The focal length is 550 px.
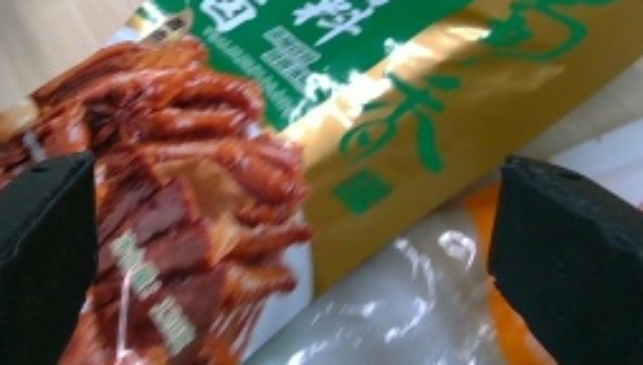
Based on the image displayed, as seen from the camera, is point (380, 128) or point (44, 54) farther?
point (44, 54)

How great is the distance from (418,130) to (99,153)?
0.108 meters

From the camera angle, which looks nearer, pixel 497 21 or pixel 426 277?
pixel 426 277

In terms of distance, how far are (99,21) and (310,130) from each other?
125mm

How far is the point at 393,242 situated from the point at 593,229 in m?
0.078

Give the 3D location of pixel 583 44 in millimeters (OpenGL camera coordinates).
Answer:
(79, 43, -179)

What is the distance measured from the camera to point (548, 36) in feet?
0.598

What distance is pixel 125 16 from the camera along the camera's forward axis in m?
0.234

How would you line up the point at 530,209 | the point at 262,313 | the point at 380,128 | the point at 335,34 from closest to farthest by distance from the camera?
the point at 530,209 < the point at 262,313 < the point at 380,128 < the point at 335,34

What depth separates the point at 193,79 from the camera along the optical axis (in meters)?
0.198

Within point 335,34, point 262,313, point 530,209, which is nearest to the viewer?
point 530,209

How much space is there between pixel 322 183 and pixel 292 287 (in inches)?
1.34

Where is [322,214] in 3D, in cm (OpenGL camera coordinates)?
(0.0, -0.9, -16.1)

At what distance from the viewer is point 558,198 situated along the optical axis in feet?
0.284

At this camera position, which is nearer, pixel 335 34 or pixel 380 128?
pixel 380 128

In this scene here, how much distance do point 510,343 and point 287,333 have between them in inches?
2.18

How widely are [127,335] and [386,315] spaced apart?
71mm

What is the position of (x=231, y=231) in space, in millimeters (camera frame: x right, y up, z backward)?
(-27, -15, -162)

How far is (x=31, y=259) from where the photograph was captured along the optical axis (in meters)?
0.067

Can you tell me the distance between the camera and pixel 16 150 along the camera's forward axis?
0.675 feet

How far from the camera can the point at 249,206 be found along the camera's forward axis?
166 mm

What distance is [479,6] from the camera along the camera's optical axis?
19.5cm

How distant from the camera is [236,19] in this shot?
21.2 cm
